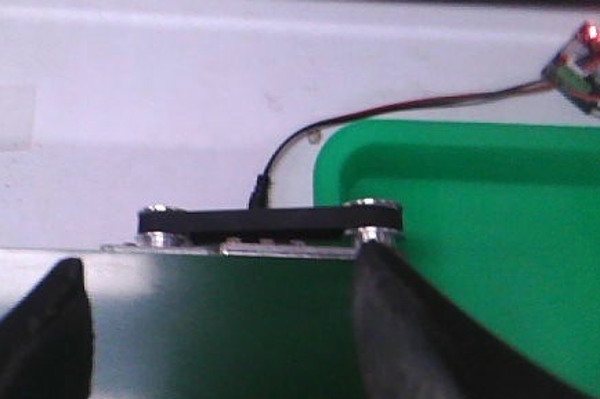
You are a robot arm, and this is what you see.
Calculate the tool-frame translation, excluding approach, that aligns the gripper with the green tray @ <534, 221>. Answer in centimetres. Right: 16.6cm, then down: 10.7cm.
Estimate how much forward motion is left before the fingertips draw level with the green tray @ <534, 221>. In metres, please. ~0.217m.
